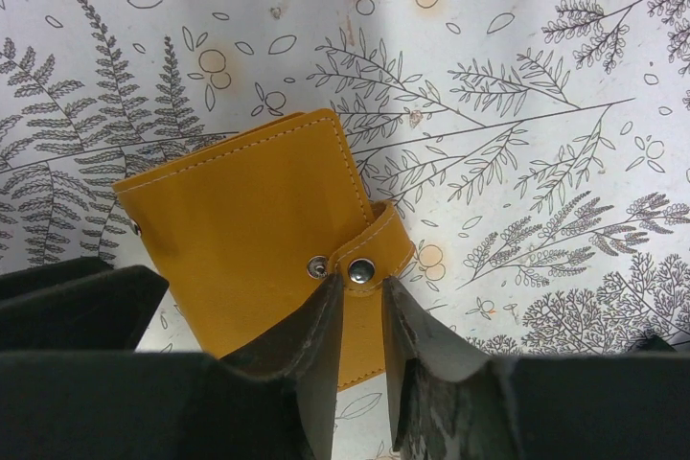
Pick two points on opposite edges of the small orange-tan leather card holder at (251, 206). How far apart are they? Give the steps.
Real size ≈ 8.4 cm
Edge pixels: (183, 314), (384, 202)
Size in the image = √((384 - 183)² + (314 - 202)²) = 230 px
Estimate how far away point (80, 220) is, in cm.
14.9
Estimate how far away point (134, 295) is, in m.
0.124
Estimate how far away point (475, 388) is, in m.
0.040
